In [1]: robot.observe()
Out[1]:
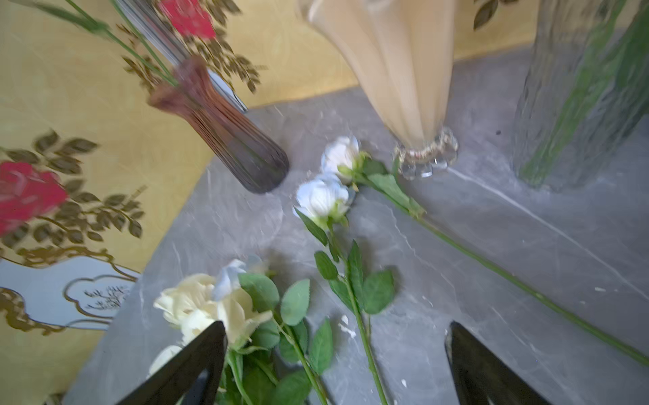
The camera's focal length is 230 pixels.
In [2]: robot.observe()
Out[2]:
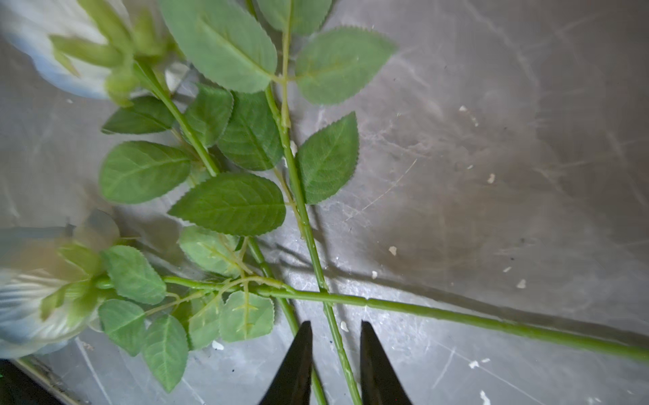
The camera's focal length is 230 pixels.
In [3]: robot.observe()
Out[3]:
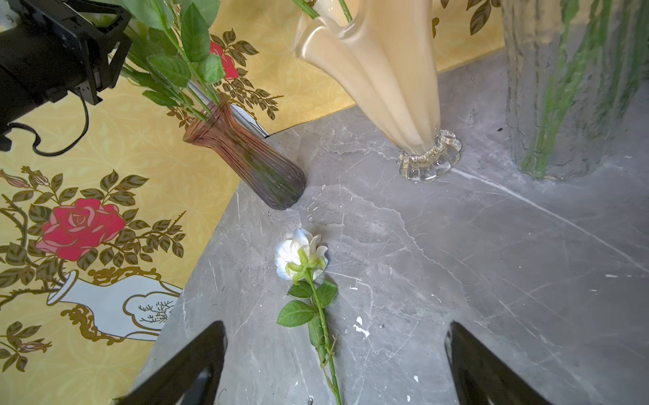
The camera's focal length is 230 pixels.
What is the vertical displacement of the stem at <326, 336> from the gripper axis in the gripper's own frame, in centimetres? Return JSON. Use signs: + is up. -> {"up_cm": -17.2}
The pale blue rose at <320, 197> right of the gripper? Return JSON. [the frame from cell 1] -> {"result": false}
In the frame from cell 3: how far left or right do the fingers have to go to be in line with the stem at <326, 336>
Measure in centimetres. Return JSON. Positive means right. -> {"right_cm": -0.8}
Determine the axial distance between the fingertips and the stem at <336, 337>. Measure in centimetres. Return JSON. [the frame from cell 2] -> {"result_cm": 2.9}
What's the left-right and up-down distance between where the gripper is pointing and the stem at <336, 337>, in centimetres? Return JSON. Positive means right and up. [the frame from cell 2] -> {"right_cm": 0.2, "up_cm": -4.4}
